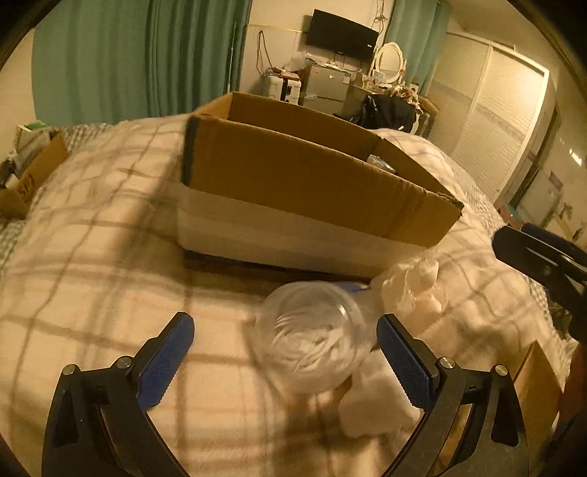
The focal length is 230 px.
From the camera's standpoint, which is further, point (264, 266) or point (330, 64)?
point (330, 64)

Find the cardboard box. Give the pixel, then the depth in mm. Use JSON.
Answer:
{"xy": [293, 176], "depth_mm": 114}

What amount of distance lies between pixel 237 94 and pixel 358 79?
2.311m

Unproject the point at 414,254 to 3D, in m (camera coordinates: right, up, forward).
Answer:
(0.111, -0.003, 0.172)

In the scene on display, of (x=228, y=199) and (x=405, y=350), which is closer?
(x=405, y=350)

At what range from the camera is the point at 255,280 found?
16.4 centimetres

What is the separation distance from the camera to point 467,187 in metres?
0.420

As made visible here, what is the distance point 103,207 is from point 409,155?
0.475 m

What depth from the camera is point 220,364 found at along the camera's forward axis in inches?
3.96

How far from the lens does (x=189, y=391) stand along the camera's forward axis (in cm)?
8.0

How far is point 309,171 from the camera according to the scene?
0.112 metres

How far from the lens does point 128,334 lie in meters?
0.086

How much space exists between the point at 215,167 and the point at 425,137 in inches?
114.76

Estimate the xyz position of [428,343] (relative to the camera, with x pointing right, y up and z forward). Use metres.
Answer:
(0.112, -0.072, 0.139)

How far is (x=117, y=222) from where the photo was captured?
0.140 metres

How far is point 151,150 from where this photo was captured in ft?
0.771

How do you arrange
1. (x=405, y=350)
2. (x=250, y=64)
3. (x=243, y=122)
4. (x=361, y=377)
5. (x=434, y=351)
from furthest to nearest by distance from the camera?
(x=250, y=64) → (x=243, y=122) → (x=434, y=351) → (x=361, y=377) → (x=405, y=350)

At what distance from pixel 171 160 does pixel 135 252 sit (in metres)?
0.159
